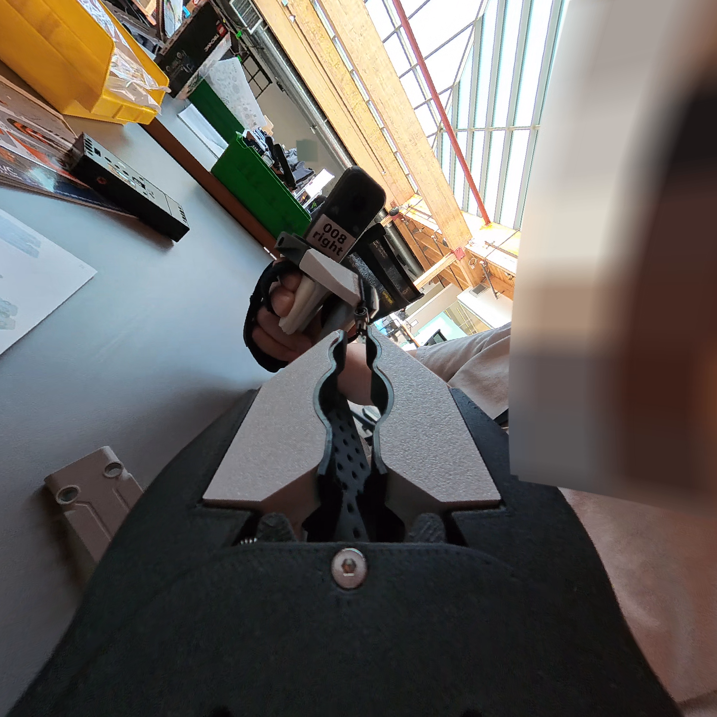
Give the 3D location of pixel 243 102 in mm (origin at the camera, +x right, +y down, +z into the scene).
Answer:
(-499, -1114, 1307)

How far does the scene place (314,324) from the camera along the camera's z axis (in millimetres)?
255

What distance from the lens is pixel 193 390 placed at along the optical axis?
0.23 meters

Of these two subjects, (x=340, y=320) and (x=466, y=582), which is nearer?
(x=466, y=582)

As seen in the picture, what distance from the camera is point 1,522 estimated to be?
110mm

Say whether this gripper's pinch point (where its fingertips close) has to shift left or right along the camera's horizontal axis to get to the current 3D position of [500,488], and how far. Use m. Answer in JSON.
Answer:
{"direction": "right", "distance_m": 0.032}

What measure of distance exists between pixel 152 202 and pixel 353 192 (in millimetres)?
226

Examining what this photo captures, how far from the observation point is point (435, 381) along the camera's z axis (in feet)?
0.32

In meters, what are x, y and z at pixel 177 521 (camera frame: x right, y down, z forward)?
(-0.037, 0.033, 0.061)

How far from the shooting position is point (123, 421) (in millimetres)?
172

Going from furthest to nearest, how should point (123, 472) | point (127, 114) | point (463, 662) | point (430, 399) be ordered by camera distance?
point (127, 114) → point (123, 472) → point (430, 399) → point (463, 662)

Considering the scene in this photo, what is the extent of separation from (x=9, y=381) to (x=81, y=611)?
15.0 centimetres

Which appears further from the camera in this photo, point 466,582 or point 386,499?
point 386,499

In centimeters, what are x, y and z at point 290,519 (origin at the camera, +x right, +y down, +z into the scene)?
(-1.6, 3.7, 7.0)

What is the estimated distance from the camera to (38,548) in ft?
0.37

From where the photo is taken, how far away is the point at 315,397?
0.09 m

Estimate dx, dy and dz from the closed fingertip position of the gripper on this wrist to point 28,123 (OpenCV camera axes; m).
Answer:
(-0.302, -0.202, 0.124)

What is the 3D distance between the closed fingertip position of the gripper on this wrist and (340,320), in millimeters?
64

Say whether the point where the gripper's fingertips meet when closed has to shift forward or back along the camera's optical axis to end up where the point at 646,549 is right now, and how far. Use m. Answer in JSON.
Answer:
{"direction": "forward", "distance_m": 0.067}

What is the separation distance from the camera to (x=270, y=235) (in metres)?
0.79

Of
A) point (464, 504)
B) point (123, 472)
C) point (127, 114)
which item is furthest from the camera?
point (127, 114)

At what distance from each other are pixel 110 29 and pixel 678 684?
0.89m

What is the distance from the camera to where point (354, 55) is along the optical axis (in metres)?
4.98

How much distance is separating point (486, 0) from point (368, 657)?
760.0 cm

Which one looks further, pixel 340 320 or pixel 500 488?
pixel 340 320

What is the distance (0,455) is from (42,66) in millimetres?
441

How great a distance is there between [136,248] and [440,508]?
0.35m
